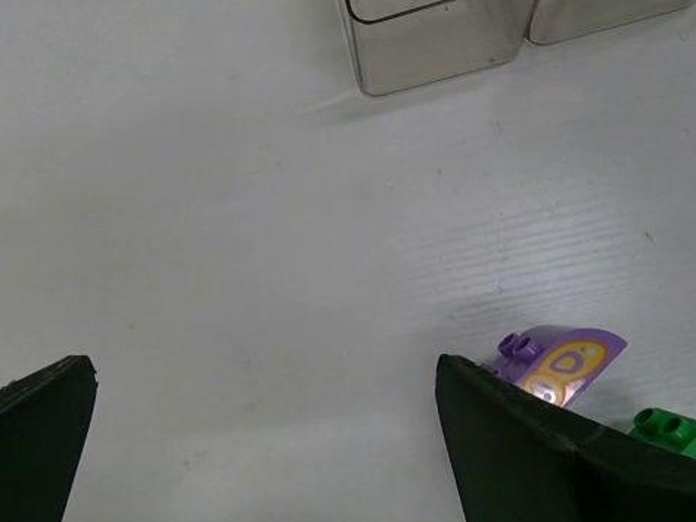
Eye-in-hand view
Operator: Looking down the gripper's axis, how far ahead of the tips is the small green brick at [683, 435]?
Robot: 0.3 in
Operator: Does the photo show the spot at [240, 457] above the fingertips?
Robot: no
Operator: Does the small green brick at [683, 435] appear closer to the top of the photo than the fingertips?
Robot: no
